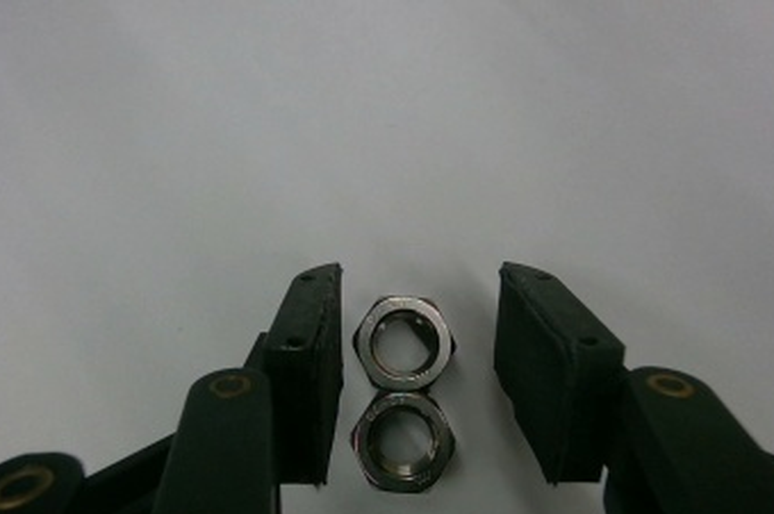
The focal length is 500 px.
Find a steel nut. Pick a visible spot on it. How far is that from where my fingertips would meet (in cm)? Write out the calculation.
Where the fingertips would meet: pixel (418, 301), depth ≈ 11.2 cm
Steel nut: pixel (399, 476), depth ≈ 10.6 cm
Forward = object depth - fingertip depth = 10.6 - 11.2 = -0.6 cm
Right of the fingertips ≈ -0.4 cm
Down from the fingertips ≈ 3.7 cm
Total distance = √(forward² + right² + down²) = √((-0.6)² + (-0.4)² + 3.7²) = 3.8 cm
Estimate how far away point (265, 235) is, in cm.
12.9
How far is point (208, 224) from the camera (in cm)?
13.0
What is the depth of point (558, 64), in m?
0.131
